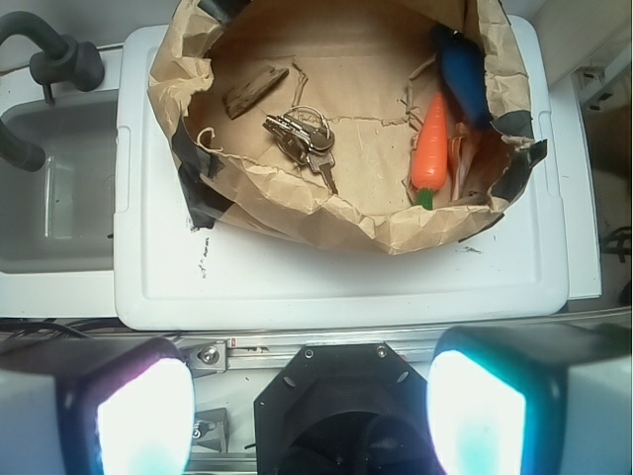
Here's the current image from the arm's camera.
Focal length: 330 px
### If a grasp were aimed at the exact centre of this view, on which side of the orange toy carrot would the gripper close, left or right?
Left

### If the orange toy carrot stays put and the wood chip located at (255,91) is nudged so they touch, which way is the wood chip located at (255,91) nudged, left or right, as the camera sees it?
Right

